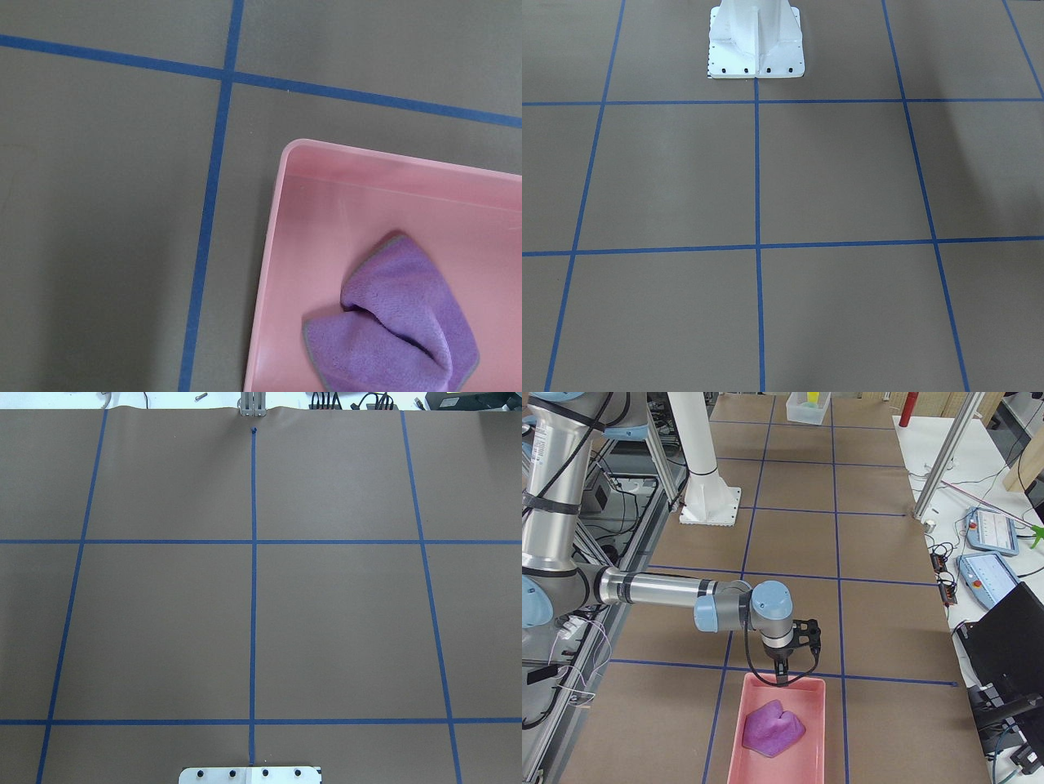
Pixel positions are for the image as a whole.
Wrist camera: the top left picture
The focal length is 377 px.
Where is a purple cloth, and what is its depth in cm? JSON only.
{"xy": [391, 322], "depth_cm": 29.4}
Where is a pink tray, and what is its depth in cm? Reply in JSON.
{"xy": [273, 278], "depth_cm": 33.7}
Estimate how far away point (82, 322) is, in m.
0.323
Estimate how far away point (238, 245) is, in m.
0.338
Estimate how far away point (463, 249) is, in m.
0.354
